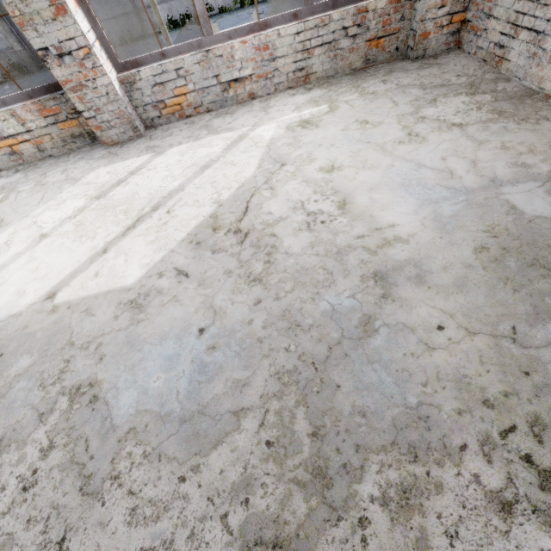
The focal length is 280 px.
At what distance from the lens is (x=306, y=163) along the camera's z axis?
2.87 m

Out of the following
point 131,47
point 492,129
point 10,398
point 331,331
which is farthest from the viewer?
point 131,47

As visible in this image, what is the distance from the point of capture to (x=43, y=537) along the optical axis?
55.3 inches

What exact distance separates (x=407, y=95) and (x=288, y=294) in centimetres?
302

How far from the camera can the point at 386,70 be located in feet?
12.4

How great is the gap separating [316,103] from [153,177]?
228cm

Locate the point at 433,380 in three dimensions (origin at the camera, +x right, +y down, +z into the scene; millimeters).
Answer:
(851, 568, 1484)

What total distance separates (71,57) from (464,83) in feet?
15.0

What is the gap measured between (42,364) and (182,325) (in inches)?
42.6

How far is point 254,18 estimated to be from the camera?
11.8 meters

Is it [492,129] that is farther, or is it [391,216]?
[492,129]

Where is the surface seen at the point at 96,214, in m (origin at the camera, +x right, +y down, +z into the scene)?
(-1.98, -0.67, 3.05)

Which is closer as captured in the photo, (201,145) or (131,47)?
(201,145)

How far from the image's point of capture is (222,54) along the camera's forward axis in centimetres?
356

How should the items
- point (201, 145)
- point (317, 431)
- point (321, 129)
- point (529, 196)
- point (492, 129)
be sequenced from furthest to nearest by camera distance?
point (201, 145)
point (321, 129)
point (492, 129)
point (529, 196)
point (317, 431)

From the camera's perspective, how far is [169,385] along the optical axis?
175 cm

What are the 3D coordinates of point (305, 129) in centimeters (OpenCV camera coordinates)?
(35, -173, 327)

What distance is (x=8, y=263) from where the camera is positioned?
2.84 metres

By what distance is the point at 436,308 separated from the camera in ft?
5.62

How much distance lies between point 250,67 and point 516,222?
3.63 m

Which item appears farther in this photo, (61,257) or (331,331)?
(61,257)

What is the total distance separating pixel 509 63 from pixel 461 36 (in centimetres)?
96

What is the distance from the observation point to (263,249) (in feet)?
7.47
